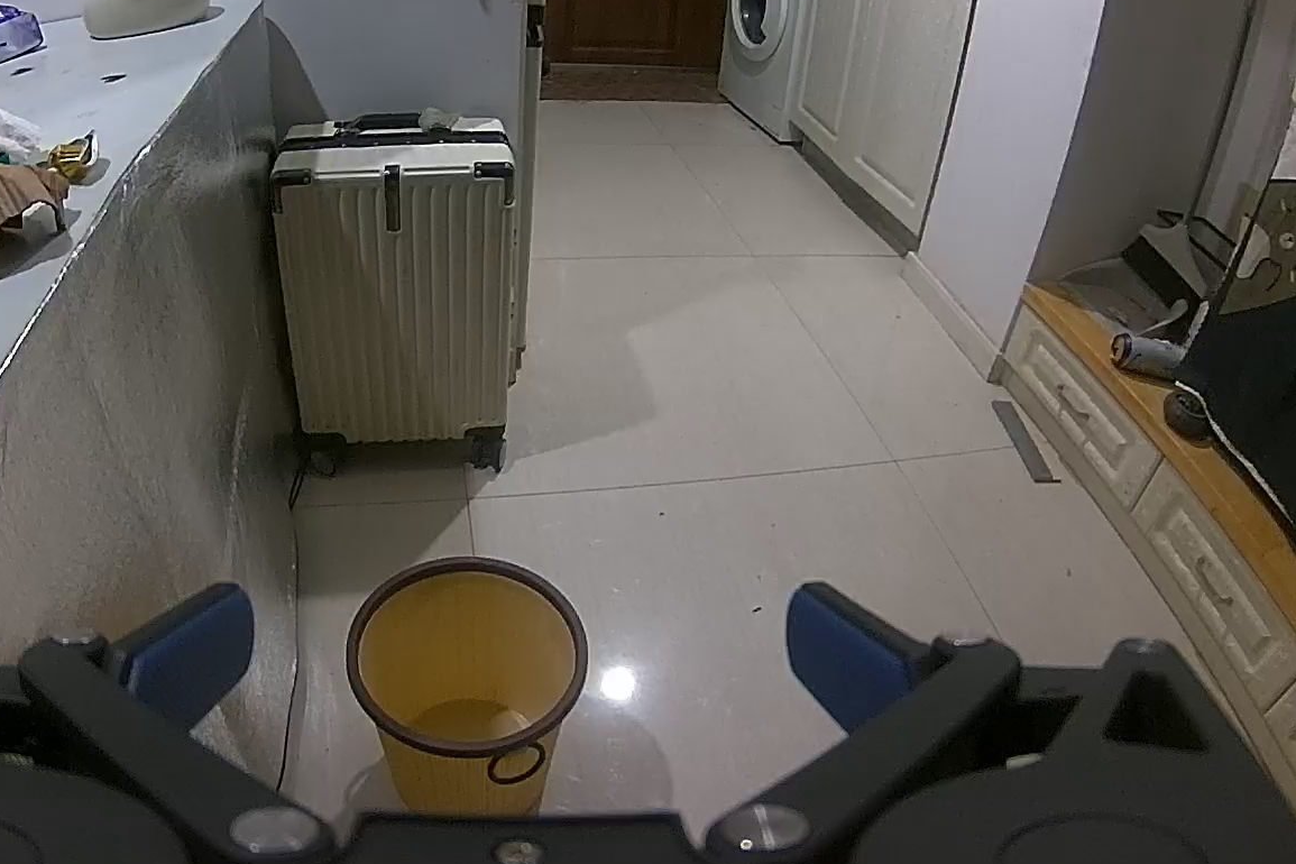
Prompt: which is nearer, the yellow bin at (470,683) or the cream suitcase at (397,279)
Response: The yellow bin.

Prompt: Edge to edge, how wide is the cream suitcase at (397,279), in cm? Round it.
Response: 35 cm.

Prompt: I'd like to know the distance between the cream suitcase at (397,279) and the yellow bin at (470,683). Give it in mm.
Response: 574 mm.

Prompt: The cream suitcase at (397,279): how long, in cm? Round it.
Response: 53 cm.

